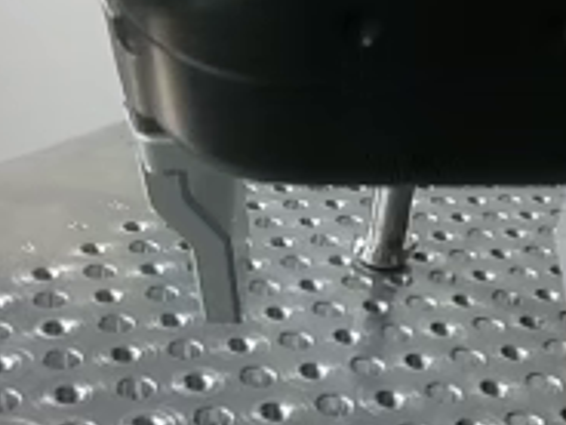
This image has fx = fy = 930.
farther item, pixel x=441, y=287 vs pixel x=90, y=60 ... Pixel x=90, y=60.
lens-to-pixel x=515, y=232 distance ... 31.8 centimetres.
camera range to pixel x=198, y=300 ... 24.9 centimetres.
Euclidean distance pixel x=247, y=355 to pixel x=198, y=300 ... 2.8 centimetres.
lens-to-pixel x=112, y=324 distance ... 23.7 centimetres.
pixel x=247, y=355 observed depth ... 22.7 centimetres.
